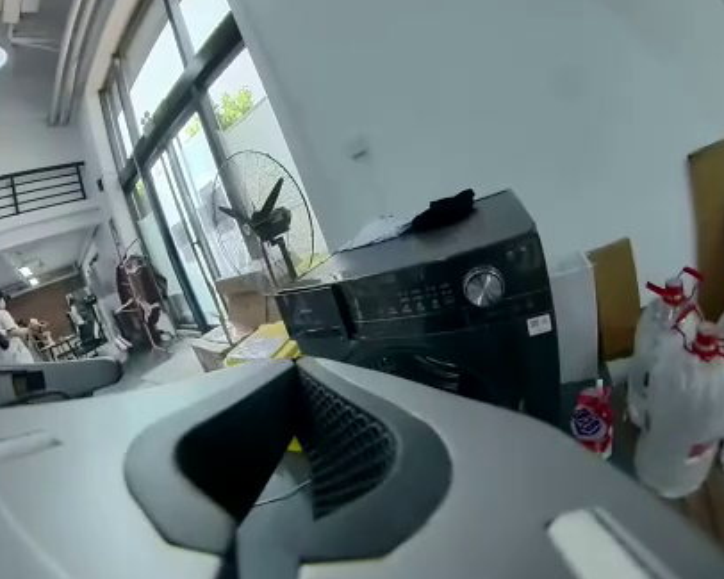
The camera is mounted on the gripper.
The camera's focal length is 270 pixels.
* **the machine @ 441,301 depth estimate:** 0.50 meters
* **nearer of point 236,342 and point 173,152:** point 236,342
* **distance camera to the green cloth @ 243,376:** not in this picture
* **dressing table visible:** no
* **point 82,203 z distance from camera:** 2.84 meters
